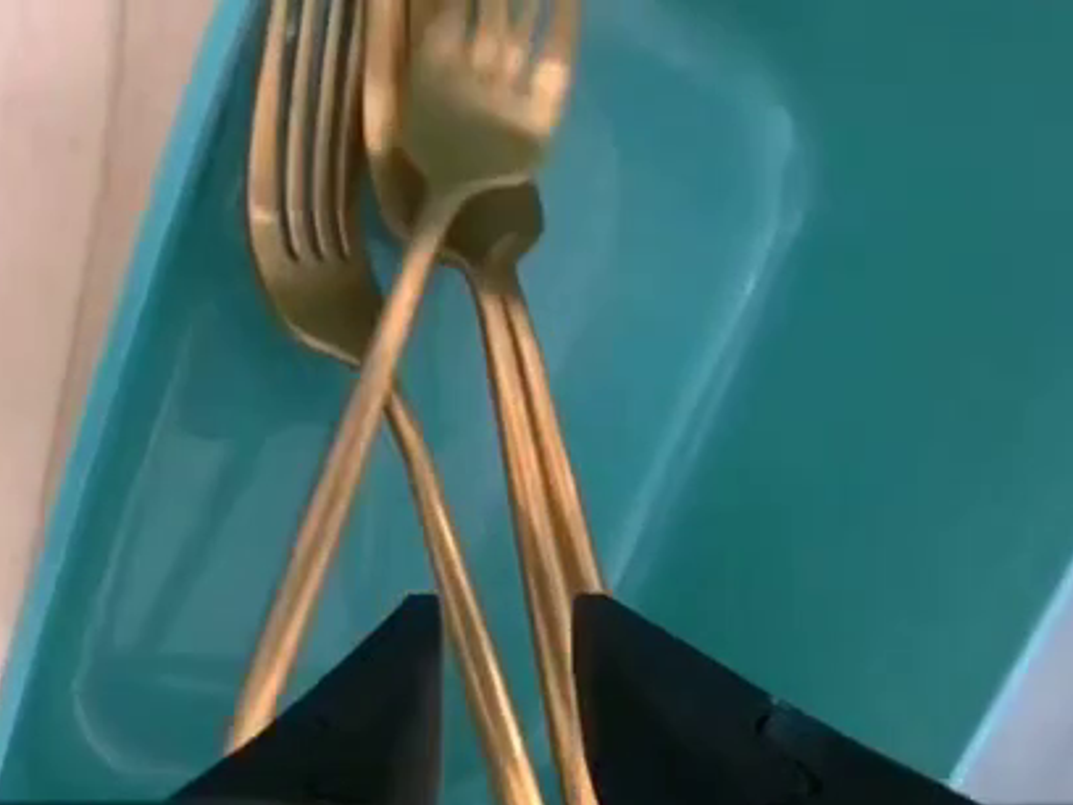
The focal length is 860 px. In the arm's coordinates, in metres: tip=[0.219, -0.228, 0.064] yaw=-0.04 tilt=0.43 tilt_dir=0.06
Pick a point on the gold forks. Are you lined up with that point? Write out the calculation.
Gold forks: at (424, 159)
Going straight down, the gripper lands at: (432, 548)
Gap right in the image ≈ 0.003 m
Gap up in the image ≈ 0.057 m
Image right, in the arm's axes = (cos(yaw), sin(yaw)) = (cos(-0.04), sin(-0.04)) = (0.999, -0.040)
Image up, in the arm's axes = (-sin(yaw), cos(yaw)) = (0.040, 0.999)
Move = gap right * image right + gap up * image up = 0.003 * (0.999, -0.040) + 0.057 * (0.040, 0.999) = (0.005, 0.057) m
Target = tip + move = (0.219, -0.228) + (0.005, 0.057) = (0.224, -0.171) m
Distance to move = sqrt(0.005^2 + 0.057^2) = 0.057 m
Lined up (within 0.02 m)? 0.057 >= 0.02, so no
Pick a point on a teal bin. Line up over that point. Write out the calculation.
Teal bin: at (866, 343)
Going straight down, the gripper lands at: (432, 548)
Gap right in the image ≈ 0.092 m
Gap up in the image ≈ 0.025 m
Image right, in the arm's axes = (cos(yaw), sin(yaw)) = (cos(-0.04), sin(-0.04)) = (0.999, -0.040)
Image up, in the arm's axes = (-sin(yaw), cos(yaw)) = (0.040, 0.999)
Move = gap right * image right + gap up * image up = 0.092 * (0.999, -0.040) + 0.025 * (0.040, 0.999) = (0.093, 0.021) m
Target = tip + move = (0.219, -0.228) + (0.093, 0.021) = (0.312, -0.207) m
Distance to move = sqrt(0.093^2 + 0.021^2) = 0.095 m
Lined up before moving (within 0.02 m)? 0.095 >= 0.02, so no
